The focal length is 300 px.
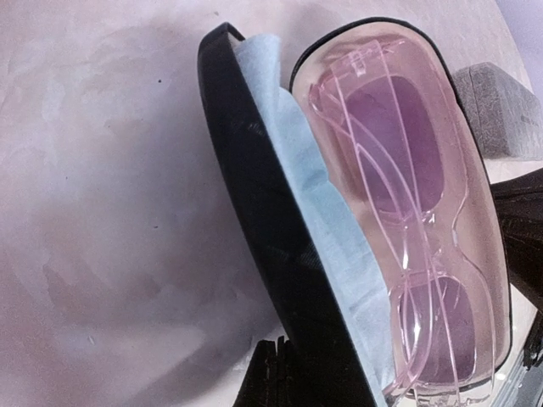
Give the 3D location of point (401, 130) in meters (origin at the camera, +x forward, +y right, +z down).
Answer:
(0.091, 0.043, -0.024)

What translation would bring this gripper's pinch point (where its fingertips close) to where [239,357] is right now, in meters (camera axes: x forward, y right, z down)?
(0.008, -0.014, 0.007)

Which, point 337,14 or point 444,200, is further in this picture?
point 337,14

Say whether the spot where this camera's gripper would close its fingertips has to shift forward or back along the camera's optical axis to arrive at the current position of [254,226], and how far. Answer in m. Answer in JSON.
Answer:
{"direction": "back", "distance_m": 0.039}

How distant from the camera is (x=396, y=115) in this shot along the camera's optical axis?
0.090 metres

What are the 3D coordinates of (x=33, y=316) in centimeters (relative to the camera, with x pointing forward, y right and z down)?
(7.1, -7.8, 3.7)

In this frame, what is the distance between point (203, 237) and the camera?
9.9 cm

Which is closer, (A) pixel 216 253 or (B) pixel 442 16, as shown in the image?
(A) pixel 216 253

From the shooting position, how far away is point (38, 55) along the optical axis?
0.072 metres

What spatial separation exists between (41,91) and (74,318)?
0.076m

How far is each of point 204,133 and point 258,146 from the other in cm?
5.2

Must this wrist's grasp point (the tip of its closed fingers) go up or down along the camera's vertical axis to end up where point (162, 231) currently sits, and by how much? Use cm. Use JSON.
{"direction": "up", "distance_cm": 4.2}

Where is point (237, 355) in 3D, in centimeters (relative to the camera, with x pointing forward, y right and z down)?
(10.2, -1.3, 5.7)

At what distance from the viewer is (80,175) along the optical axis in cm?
8.1

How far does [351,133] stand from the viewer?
94 millimetres

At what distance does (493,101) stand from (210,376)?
0.215m

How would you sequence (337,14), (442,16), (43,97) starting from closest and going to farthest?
(43,97), (337,14), (442,16)

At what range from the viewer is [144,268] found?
0.090 meters

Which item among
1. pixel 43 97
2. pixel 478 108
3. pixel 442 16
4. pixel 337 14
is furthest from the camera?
pixel 442 16

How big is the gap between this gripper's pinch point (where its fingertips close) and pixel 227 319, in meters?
0.021

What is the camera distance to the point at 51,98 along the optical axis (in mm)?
76

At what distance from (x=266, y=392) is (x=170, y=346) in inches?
1.71

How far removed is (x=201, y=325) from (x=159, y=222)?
0.126 feet

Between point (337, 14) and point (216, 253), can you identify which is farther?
point (337, 14)

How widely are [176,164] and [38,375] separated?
91 millimetres

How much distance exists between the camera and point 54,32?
0.244ft

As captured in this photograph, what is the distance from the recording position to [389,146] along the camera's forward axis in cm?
9.2
